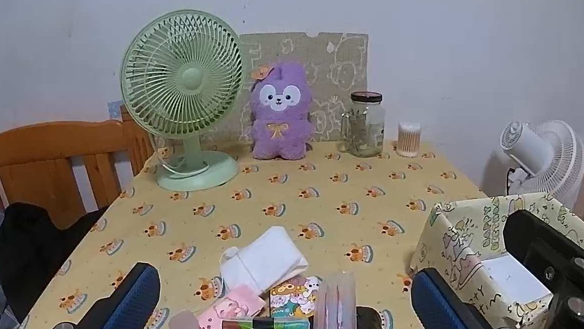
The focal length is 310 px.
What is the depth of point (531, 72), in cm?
71.2
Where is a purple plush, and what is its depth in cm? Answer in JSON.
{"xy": [281, 110], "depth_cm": 65.4}
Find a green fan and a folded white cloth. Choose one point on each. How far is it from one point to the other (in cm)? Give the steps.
Green fan: at (186, 92), depth: about 45.0 cm
Folded white cloth: at (263, 263), depth: about 31.4 cm
Gap in the image plane: about 25.7 cm
Depth gap = 45.0 - 31.4 = 13.6 cm
Distance = sqrt(gap in the image plane^2 + depth gap^2) = sqrt(25.7^2 + 13.6^2) = 29.1 cm
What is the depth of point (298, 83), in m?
0.67
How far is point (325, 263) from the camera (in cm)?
36.8
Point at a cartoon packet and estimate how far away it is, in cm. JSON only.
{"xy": [295, 293], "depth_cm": 29.1}
